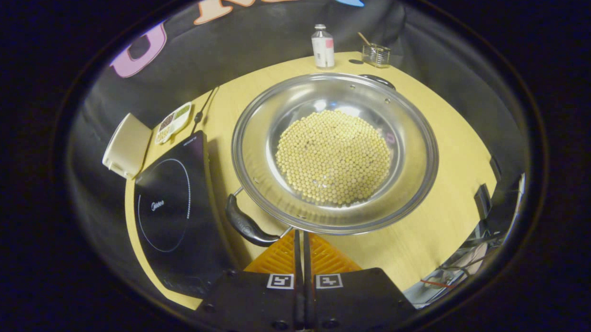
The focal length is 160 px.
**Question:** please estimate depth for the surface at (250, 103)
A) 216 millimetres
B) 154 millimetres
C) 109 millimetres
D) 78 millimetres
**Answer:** A)

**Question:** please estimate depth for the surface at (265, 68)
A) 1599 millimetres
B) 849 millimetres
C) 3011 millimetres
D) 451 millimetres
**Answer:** D)

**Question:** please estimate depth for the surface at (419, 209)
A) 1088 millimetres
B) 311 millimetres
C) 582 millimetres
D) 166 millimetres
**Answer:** D)

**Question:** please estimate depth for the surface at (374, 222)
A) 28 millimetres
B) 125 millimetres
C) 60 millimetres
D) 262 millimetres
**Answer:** B)

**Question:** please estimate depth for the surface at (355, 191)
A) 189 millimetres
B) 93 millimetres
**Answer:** A)

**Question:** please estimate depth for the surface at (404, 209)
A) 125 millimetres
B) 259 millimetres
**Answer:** A)

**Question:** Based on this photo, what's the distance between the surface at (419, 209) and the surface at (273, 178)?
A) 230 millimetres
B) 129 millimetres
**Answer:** A)

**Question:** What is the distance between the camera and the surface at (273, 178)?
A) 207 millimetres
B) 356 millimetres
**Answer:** A)

